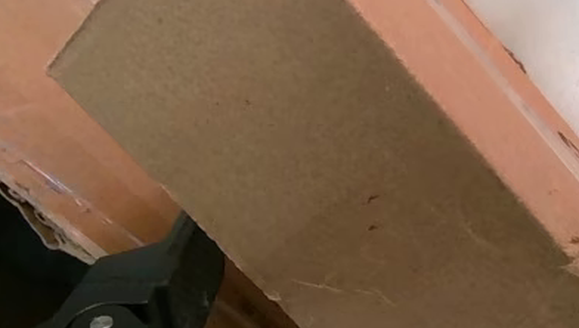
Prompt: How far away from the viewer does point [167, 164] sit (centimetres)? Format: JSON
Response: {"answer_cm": 12}

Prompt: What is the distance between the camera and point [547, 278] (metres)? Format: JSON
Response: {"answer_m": 0.11}

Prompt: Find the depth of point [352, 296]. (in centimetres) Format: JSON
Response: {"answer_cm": 12}

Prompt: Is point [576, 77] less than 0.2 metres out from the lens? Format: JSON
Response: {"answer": false}

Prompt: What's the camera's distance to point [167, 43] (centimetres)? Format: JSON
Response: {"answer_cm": 11}

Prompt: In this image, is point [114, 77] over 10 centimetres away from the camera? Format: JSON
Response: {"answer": true}

